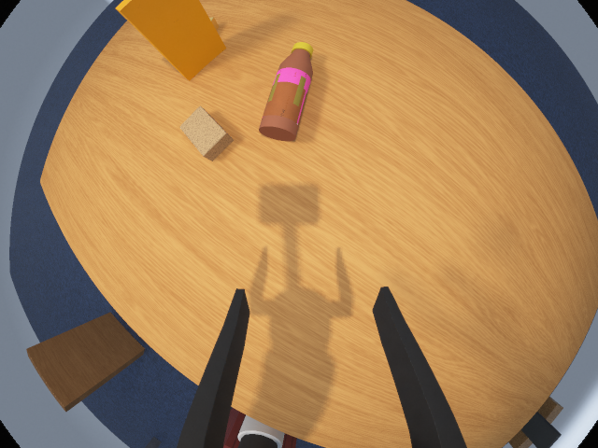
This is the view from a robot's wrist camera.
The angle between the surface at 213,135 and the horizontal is 1°.
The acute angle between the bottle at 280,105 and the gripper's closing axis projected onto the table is 77°.
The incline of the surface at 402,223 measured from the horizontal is 0°.
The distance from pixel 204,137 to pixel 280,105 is 11.1 cm.
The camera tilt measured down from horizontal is 85°.
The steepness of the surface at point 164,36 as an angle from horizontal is 90°.
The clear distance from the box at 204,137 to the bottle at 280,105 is 4.3 cm.
